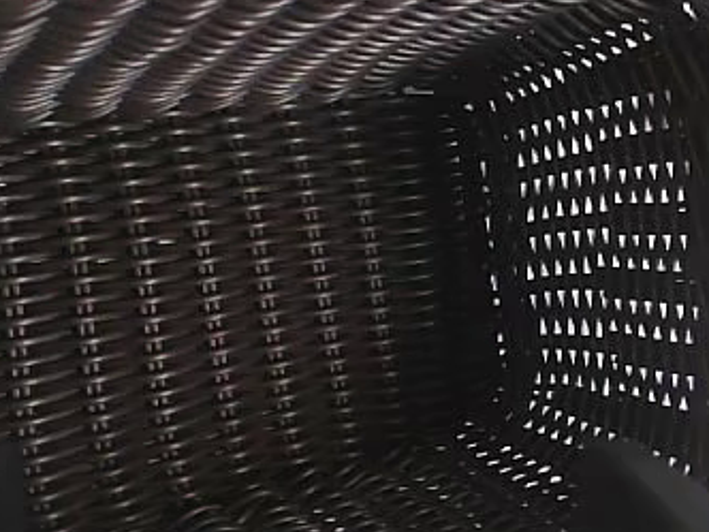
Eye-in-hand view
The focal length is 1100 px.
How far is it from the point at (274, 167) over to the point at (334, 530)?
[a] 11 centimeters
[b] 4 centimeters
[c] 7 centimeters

[a]

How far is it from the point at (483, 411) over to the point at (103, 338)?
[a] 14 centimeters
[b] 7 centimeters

[a]

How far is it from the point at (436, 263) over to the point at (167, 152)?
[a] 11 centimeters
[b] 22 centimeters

[a]

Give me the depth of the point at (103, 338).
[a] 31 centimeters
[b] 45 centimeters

[a]

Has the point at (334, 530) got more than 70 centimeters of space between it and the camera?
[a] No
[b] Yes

[a]

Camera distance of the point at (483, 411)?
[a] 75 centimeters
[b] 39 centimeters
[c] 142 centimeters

[b]

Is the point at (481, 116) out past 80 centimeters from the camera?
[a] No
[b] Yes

[a]

